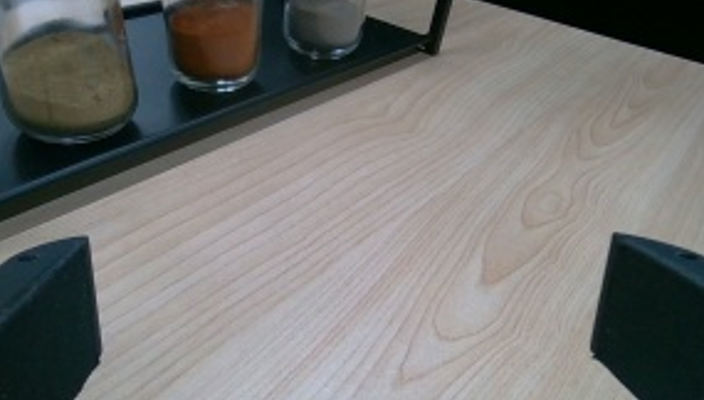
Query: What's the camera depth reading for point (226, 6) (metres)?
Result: 0.31 m
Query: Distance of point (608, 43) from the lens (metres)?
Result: 0.58 m
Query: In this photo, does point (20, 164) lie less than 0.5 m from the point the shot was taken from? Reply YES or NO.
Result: YES
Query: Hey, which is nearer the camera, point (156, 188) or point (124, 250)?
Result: Point (124, 250)
